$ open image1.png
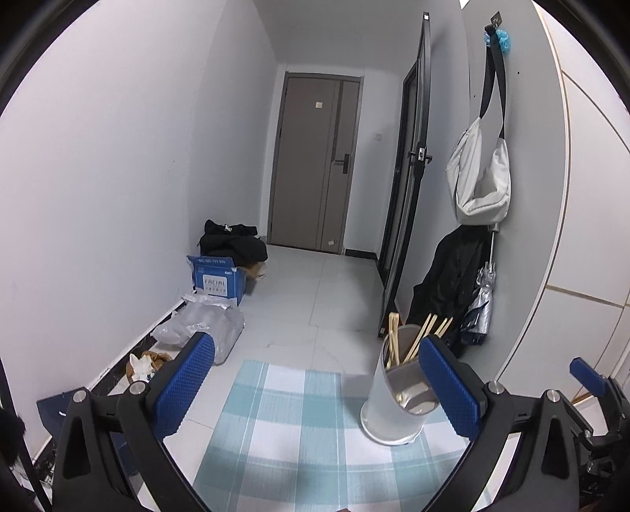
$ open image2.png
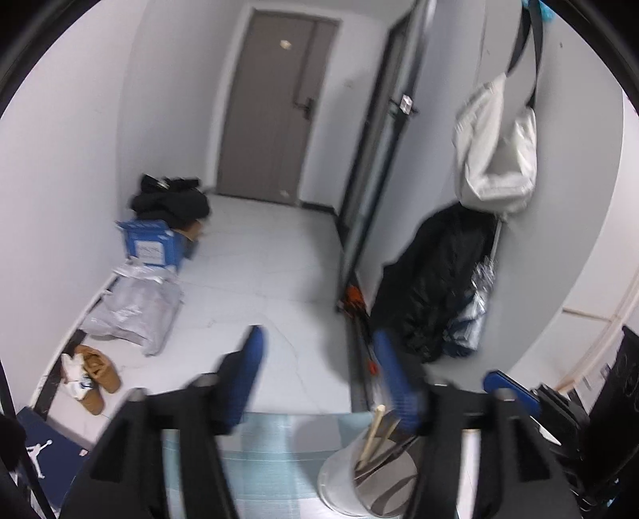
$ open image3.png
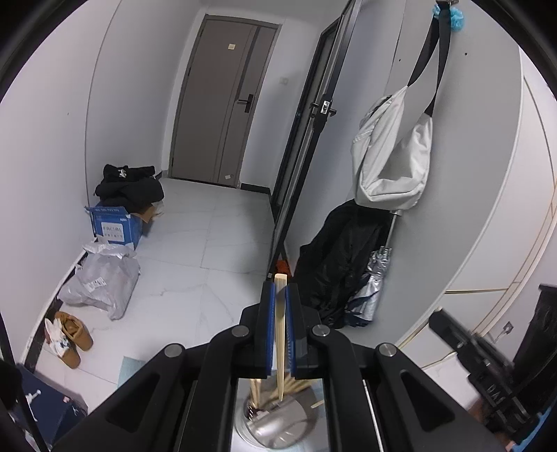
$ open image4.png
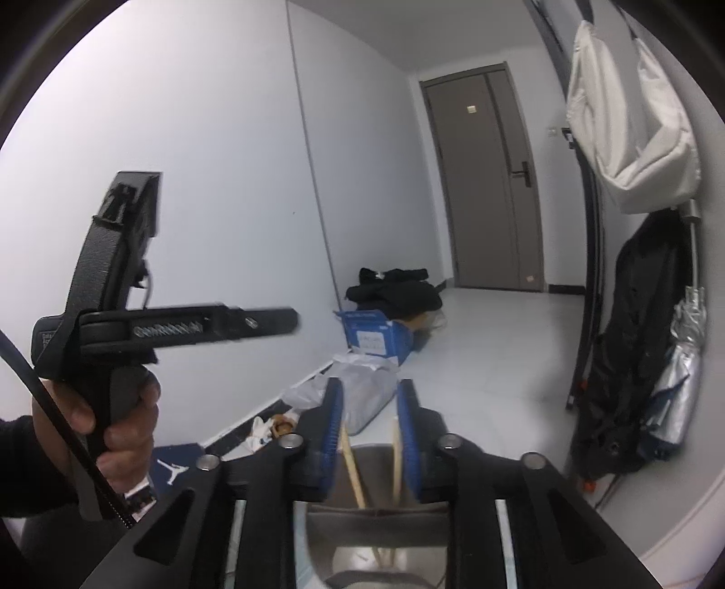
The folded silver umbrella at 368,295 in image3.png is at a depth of 19.1 inches.
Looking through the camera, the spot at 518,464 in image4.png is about 2.9 inches away.
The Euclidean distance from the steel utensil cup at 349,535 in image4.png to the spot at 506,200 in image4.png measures 94.1 inches.
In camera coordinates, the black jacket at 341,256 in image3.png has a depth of 19.8 inches.
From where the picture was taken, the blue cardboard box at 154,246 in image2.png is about 39.5 inches away.
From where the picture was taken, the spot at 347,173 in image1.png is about 93.3 inches away.
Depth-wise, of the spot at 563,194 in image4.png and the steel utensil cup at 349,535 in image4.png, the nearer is the steel utensil cup at 349,535 in image4.png.
